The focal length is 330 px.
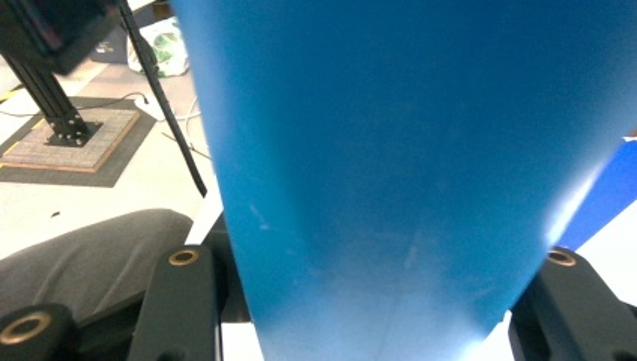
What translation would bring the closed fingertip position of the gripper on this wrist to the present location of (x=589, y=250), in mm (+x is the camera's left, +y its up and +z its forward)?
(-270, -66, 220)

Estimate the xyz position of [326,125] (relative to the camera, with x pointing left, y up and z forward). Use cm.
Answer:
(-0.1, 0.6, 3.8)

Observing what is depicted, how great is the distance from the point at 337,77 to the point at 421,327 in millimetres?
57

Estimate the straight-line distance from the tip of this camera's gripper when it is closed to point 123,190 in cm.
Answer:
165.3

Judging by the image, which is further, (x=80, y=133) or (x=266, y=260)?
(x=80, y=133)

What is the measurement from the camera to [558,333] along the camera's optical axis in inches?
2.43

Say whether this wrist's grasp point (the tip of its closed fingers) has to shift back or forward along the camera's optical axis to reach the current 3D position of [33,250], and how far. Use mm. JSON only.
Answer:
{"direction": "forward", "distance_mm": 289}

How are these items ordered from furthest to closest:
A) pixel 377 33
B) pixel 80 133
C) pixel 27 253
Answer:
pixel 80 133, pixel 27 253, pixel 377 33

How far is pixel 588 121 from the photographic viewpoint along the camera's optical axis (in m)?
0.04

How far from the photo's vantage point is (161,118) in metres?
1.90

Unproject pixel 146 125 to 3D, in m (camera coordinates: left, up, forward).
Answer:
(0.978, 0.309, 1.855)

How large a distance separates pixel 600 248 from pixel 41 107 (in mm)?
2189

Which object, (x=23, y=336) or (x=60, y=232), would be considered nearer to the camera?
(x=23, y=336)

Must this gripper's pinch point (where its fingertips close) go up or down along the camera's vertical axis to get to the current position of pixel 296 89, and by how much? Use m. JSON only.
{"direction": "up", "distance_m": 0.017}

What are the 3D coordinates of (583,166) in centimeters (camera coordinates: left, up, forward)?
(-3.5, 0.2, 4.2)

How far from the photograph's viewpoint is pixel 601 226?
0.28 metres

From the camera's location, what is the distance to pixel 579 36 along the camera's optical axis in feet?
0.10

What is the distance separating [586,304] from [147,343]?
0.08m

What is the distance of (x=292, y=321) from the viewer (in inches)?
2.77

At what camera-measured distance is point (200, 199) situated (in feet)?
4.79

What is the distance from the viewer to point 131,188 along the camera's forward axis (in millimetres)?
1507

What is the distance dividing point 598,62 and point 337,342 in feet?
0.22

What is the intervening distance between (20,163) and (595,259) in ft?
7.21

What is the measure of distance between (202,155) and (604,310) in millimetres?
1661

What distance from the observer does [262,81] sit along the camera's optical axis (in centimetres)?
3.6

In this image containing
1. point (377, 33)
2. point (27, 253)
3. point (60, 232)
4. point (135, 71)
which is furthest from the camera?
point (135, 71)
